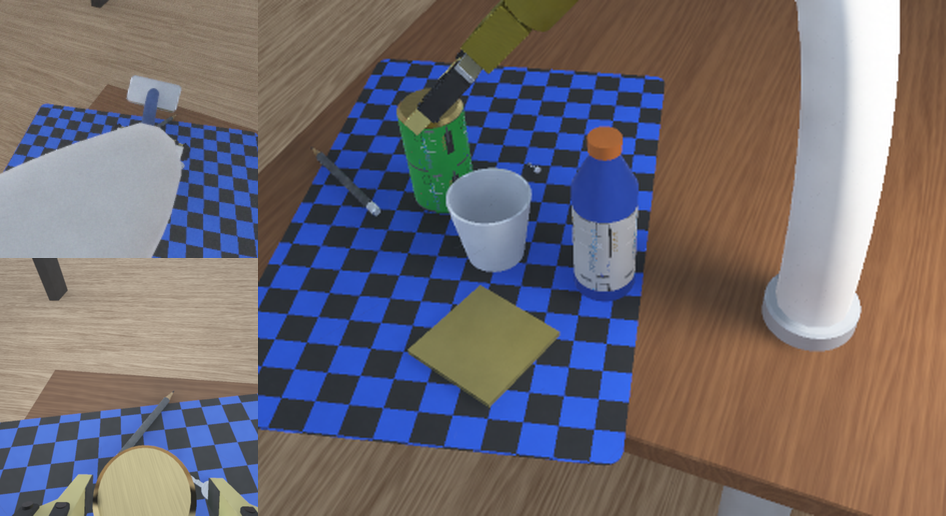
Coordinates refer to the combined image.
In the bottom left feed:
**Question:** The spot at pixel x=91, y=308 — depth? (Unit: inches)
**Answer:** 83.5

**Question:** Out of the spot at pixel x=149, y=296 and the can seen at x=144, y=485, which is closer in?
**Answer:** can seen at x=144, y=485

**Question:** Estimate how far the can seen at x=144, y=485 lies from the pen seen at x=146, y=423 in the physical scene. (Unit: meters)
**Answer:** 0.160

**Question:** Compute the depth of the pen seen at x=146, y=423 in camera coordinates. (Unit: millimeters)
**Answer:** 290

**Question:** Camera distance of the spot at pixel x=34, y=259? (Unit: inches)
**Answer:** 79.7

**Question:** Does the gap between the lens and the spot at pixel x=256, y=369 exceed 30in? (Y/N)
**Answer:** Y.

